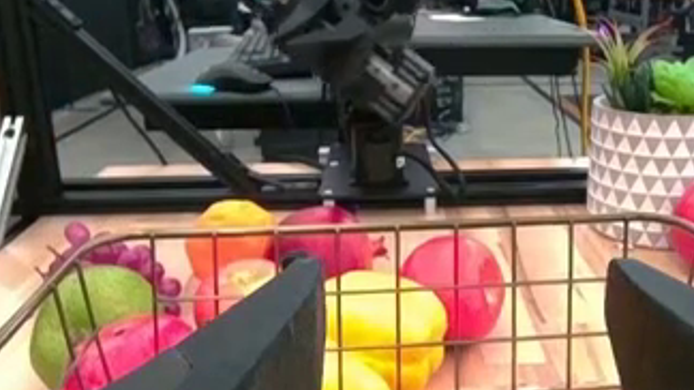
(1) How far from the camera would you say the point at (x=266, y=118) is? Answer in m.
Solution: 1.109
(2) How far is the point at (x=356, y=354) from where the picture was taken? Answer in m.
Solution: 0.394
(3) Measure how far the point at (x=431, y=181) and the point at (x=654, y=313) are from each other. Answer in m.
Solution: 0.663
(4) need distance the point at (x=195, y=281) to the point at (x=654, y=277)
Answer in m.
Solution: 0.489
(5) What's the camera depth reading for the point at (x=654, y=313)? Answer in m.
Solution: 0.086
(6) For this image, determine the depth of the point at (x=431, y=181). Answer in m.
Solution: 0.746
